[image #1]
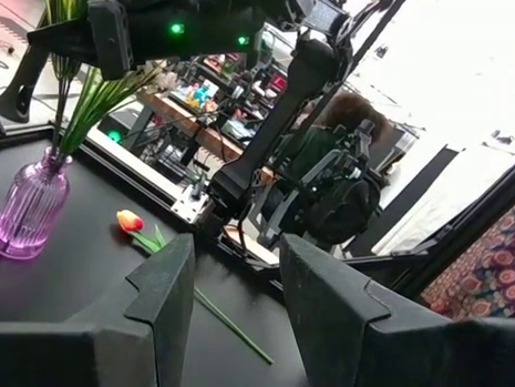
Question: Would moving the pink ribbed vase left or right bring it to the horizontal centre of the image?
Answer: right

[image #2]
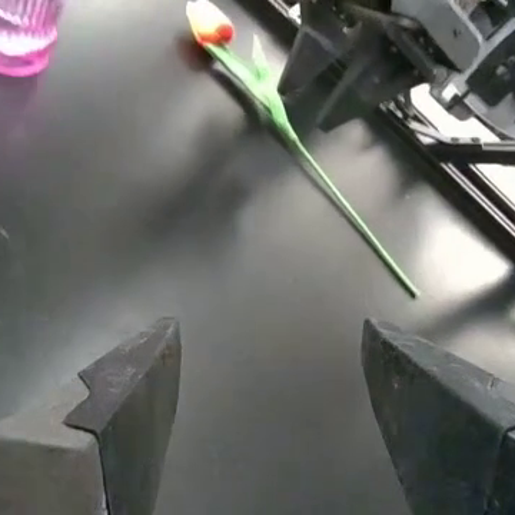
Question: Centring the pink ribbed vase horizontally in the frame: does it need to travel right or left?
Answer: right

